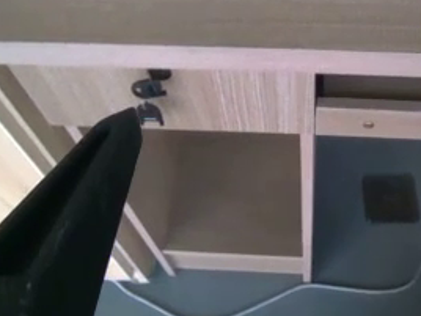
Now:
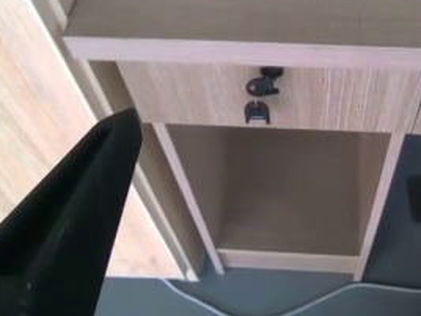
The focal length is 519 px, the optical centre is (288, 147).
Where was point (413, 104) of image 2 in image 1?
[308, 105]
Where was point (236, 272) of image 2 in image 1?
[186, 274]
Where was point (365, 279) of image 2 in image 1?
[315, 279]
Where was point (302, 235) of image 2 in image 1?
[248, 236]
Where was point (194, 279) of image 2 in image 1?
[143, 280]
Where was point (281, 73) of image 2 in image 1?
[170, 75]
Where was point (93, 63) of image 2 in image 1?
out of view
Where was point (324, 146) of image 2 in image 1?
[274, 148]
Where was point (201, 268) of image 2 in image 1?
[153, 269]
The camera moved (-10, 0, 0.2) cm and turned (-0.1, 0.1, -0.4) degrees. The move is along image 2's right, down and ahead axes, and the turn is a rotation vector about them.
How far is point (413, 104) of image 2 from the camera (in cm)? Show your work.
In image 1: (308, 105)
Lens distortion: small
Corrected for the turn = (308, 105) rotated by (0.1, -0.1, 0.4) degrees = (307, 104)
Parallax in x = 307 - 413 = -106 px
Pixels from centre = 307 - 288 = 19 px
Depth = (focal length * move right - pixels from centre * move ahead) / parallax = (519 * (-10) - 19 * 0.2) / (-106) = (-5190 - 3.8) / (-106) = -5193.8 / (-106) = 49.0 cm
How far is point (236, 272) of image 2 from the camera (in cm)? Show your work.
In image 1: (186, 274)
Lens distortion: small
Corrected for the turn = (186, 274) rotated by (0.1, -0.1, 0.4) degrees = (184, 272)
Parallax in x = 184 - 236 = -52 px
Pixels from centre = 184 - 288 = -104 px
Depth = (focal length * move right - pixels from centre * move ahead) / parallax = (519 * (-10) - (-104) * 0.2) / (-52) = (-5190 - (-20.8)) / (-52) = -5169.2 / (-52) = 99.4 cm
